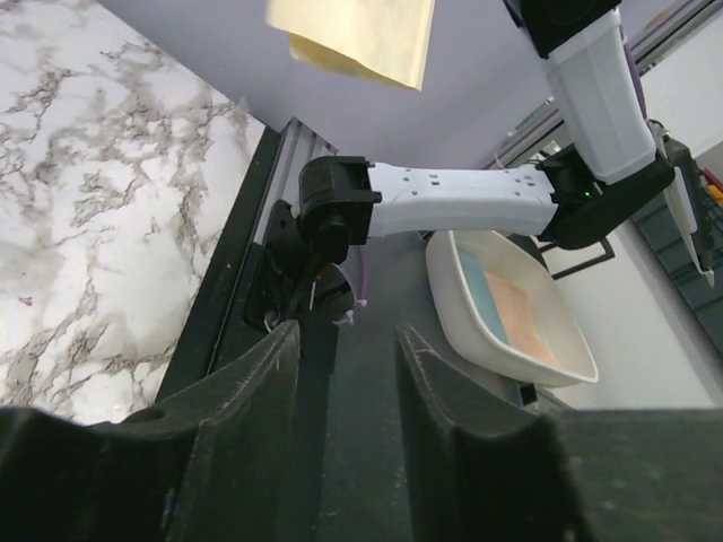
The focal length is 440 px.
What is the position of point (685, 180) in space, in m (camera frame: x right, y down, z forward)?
(0.366, -0.110, 0.499)

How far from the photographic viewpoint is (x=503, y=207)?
0.441 meters

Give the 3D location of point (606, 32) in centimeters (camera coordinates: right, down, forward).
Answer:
(16.7, -16.9, 30.3)

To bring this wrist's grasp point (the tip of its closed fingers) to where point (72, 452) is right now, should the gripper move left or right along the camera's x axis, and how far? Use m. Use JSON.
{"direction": "left", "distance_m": 0.020}

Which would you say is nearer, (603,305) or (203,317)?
(203,317)

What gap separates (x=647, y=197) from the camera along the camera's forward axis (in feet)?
1.400

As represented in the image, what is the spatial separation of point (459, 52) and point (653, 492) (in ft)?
2.281

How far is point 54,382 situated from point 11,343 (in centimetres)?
3.7

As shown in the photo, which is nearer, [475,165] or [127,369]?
[127,369]

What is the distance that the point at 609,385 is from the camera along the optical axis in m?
2.118

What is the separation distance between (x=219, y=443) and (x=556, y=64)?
351mm

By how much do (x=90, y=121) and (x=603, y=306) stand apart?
2.432 meters

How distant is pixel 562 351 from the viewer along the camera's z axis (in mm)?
834

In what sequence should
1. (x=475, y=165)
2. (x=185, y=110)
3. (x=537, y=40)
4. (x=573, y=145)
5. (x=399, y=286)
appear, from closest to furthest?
(x=537, y=40)
(x=573, y=145)
(x=185, y=110)
(x=399, y=286)
(x=475, y=165)

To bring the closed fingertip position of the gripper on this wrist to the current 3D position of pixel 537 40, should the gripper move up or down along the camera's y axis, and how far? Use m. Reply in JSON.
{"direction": "up", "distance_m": 0.180}

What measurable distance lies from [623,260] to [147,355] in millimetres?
2538

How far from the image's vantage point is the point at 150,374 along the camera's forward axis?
344mm

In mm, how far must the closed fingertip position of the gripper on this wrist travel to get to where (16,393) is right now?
258

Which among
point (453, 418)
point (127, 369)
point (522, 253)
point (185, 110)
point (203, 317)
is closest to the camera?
point (453, 418)

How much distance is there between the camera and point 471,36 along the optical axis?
613 millimetres

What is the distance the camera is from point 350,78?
2.157 feet

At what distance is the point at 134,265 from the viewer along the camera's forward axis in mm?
385

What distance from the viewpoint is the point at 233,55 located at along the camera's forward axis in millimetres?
633

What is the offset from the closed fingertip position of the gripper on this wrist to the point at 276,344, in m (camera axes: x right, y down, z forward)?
(-0.017, -0.001, -0.032)

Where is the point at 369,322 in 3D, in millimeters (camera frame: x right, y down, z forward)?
(7, 59, 566)

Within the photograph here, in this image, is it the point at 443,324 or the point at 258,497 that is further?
the point at 443,324

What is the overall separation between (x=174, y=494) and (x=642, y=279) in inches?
102.65
